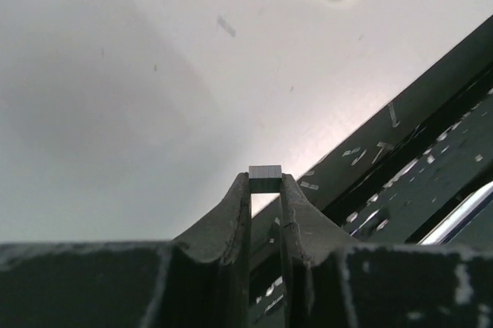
Q1. Quick one: depth of the small grey block, in centimetres? No need to be exact.
A1. Approx. 14 centimetres

